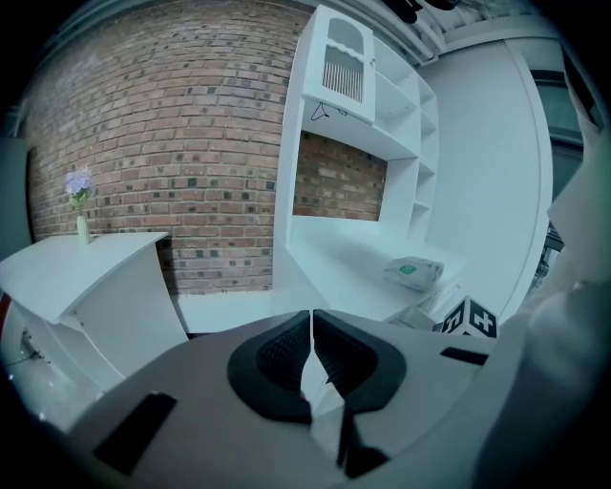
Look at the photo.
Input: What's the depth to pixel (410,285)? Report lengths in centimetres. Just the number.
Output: 27.4
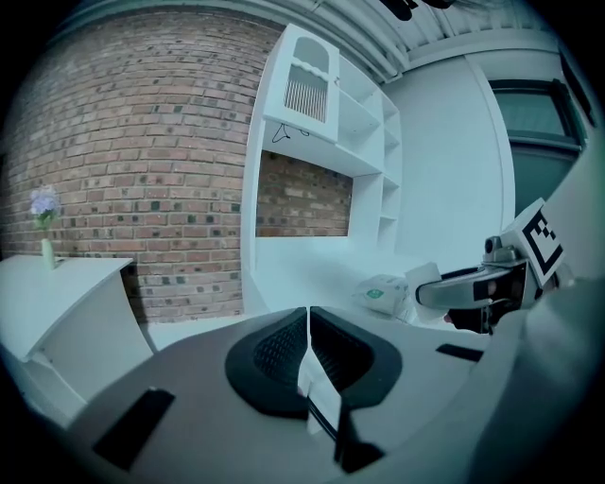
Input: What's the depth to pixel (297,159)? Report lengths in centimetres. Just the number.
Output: 75.3
